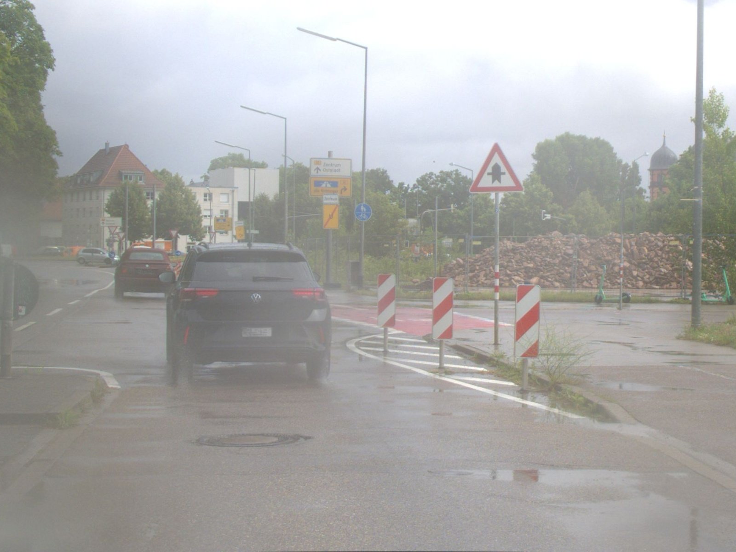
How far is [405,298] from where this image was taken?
22565mm

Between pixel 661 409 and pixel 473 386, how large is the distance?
12.1ft

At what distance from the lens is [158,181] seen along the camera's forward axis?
54.5 feet

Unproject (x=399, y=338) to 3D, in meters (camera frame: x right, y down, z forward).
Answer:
(0.39, 0.77, 19.41)

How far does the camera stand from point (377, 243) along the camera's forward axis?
74.1 ft

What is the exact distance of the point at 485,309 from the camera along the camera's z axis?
19.4m

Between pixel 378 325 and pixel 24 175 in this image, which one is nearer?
pixel 378 325

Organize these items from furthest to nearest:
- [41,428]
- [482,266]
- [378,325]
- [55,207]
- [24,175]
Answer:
[55,207], [24,175], [378,325], [482,266], [41,428]

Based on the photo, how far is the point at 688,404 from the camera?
46.6 feet

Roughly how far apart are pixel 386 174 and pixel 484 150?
3695 millimetres

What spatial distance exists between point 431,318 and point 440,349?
0.40 meters

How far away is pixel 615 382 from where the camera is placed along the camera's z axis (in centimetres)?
1620

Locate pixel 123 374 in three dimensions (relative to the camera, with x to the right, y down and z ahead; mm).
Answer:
(-2868, 1147, 18486)

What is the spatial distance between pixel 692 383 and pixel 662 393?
56cm

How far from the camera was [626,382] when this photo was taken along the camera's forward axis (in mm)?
16176

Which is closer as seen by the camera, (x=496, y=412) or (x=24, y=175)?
(x=496, y=412)

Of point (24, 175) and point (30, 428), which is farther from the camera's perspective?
point (24, 175)

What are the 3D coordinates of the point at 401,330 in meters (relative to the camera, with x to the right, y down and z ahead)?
(0.41, 0.66, 19.41)

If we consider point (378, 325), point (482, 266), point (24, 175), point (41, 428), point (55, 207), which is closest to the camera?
point (41, 428)

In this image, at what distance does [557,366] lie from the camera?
752 inches

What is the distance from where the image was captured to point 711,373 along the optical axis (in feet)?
57.8

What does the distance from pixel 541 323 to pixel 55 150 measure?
170 ft

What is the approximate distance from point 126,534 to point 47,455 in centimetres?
322
